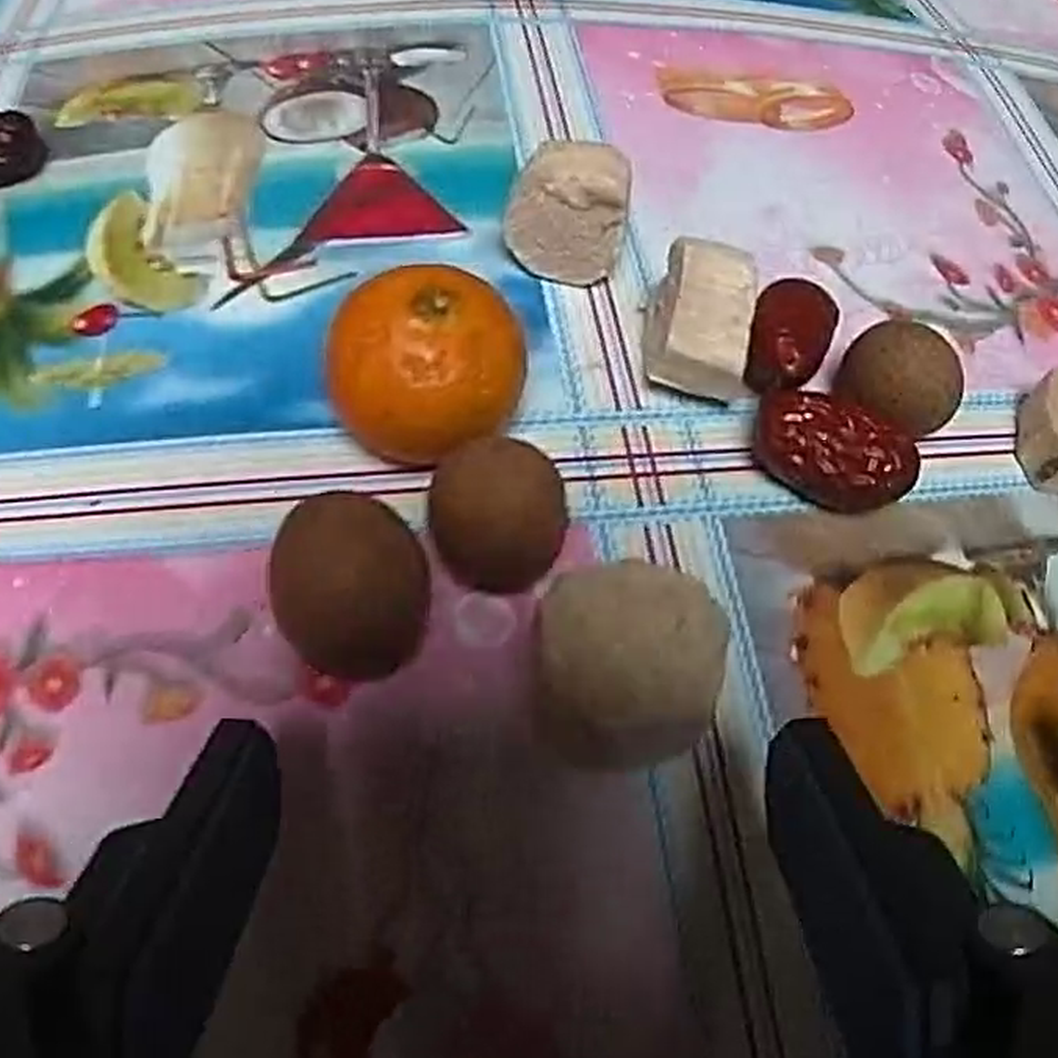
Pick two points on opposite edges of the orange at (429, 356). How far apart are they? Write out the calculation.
Physical size ≈ 3.1 cm
Edge pixels: (333, 405), (514, 314)
Size in the image = √((514 - 333)² + (405 - 314)²) = 203 px
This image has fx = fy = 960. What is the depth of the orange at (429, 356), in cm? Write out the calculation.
Depth = focal length · physical size / size in the image = 960 · 3.1 / 203 = 14.7 cm
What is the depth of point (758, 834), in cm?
13.2
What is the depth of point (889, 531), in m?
0.162
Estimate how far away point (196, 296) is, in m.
0.176
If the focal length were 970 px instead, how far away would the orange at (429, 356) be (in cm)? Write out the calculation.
Depth = focal length · physical size / size in the image = 970 · 3.1 / 203 = 14.8 cm
